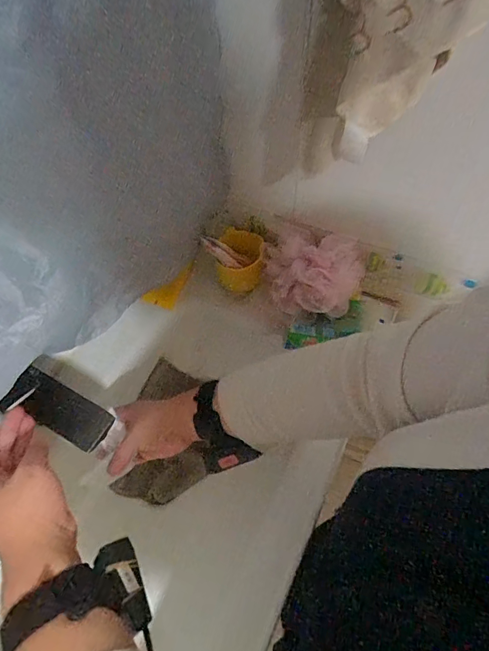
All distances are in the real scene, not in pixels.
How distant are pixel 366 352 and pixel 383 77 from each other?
0.807ft

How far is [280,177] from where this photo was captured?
0.58 metres

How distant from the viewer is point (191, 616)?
55.7cm

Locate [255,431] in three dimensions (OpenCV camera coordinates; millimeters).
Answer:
(12, 115, 436)

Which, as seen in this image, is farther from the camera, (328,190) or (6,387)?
(328,190)

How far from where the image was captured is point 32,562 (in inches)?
11.40

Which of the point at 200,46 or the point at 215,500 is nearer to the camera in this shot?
the point at 200,46

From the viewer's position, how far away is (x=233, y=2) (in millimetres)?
387

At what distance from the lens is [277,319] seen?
0.62 m

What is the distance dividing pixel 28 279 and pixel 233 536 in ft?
1.59

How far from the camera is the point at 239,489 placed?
637mm

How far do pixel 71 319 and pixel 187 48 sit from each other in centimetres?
35.1

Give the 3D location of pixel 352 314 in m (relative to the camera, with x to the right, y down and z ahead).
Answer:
(0.166, -0.018, 0.612)

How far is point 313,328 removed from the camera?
597 millimetres

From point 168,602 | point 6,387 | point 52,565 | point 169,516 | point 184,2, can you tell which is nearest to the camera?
point 52,565

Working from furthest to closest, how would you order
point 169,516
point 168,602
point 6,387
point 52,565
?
point 169,516, point 168,602, point 6,387, point 52,565

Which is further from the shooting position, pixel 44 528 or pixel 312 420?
pixel 312 420

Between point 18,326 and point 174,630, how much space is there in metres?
0.47

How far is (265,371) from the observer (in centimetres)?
44.0

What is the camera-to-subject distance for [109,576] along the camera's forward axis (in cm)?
32.0

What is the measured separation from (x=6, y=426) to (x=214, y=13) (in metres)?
0.47

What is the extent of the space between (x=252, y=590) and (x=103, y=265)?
47.5 cm

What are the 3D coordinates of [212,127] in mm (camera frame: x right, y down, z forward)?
(-45, -279, 554)
